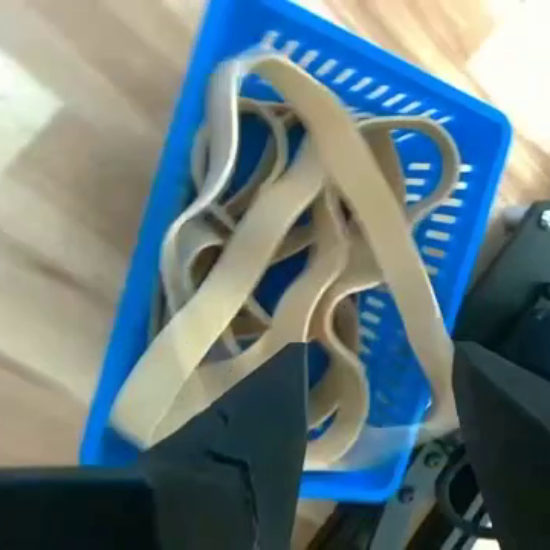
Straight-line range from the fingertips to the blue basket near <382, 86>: 0.10 m.
